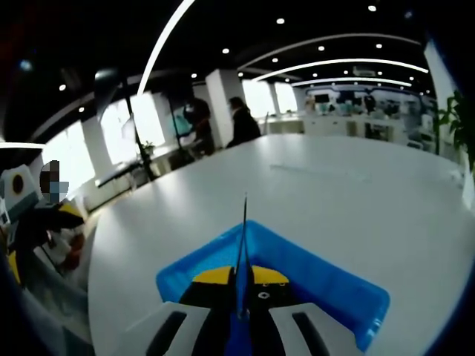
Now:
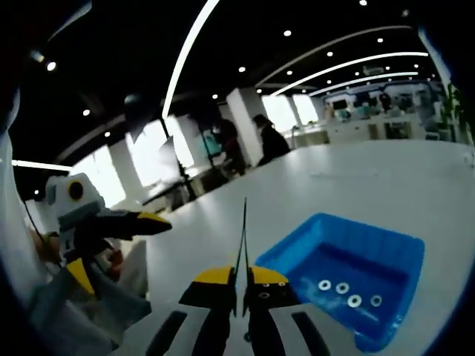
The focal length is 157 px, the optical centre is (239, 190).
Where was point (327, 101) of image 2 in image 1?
[309, 94]
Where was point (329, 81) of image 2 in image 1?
[315, 75]
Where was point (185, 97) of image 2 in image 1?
[163, 74]
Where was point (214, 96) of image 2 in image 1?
[193, 75]
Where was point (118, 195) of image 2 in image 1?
[88, 173]
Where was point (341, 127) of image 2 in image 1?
[318, 119]
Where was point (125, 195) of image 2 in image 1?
[95, 173]
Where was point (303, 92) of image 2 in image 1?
[287, 81]
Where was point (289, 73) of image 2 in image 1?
[275, 60]
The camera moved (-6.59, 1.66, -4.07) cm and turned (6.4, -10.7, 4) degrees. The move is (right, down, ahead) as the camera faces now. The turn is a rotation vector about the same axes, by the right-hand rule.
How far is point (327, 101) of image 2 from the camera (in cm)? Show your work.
Match in image 1: (309, 94)
Lens distortion: too large to triangulate
Depth ~ 463.0 cm
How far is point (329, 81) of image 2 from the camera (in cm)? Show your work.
Match in image 1: (315, 75)
Lens distortion: too large to triangulate
Depth ~ 412.1 cm
